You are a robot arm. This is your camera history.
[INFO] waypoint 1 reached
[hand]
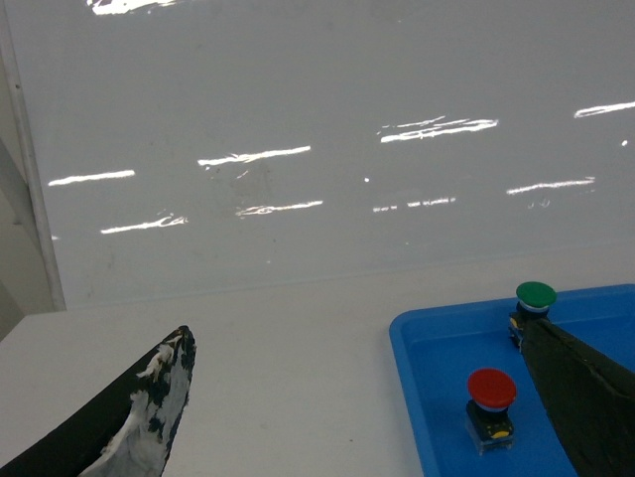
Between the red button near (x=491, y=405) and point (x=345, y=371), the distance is 18.3 centimetres.
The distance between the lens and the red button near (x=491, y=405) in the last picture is 31.7 centimetres.
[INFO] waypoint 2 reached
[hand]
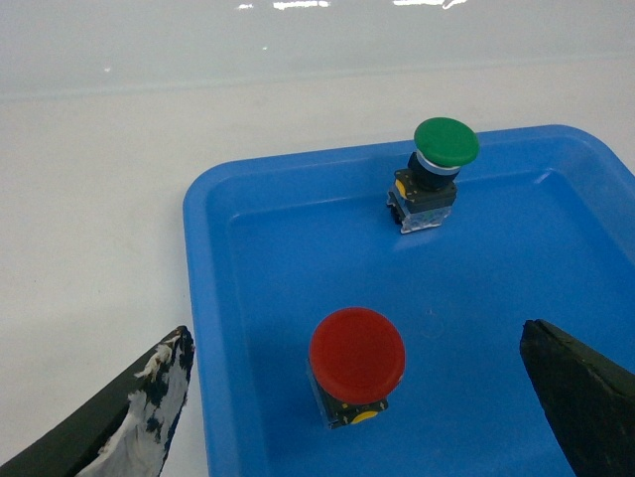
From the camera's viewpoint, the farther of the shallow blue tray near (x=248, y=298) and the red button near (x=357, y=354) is the shallow blue tray.
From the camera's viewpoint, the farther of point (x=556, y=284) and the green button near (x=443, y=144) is point (x=556, y=284).
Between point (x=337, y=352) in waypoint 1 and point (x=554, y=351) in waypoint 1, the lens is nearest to point (x=554, y=351) in waypoint 1.
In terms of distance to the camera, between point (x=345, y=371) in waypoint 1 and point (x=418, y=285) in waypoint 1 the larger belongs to point (x=418, y=285) in waypoint 1.
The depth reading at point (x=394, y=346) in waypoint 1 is 44.2 centimetres.
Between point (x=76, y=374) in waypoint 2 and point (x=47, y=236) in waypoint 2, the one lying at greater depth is point (x=47, y=236) in waypoint 2.
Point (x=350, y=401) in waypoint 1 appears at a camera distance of 42.7 centimetres.
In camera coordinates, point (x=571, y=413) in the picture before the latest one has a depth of 8.5 centimetres.
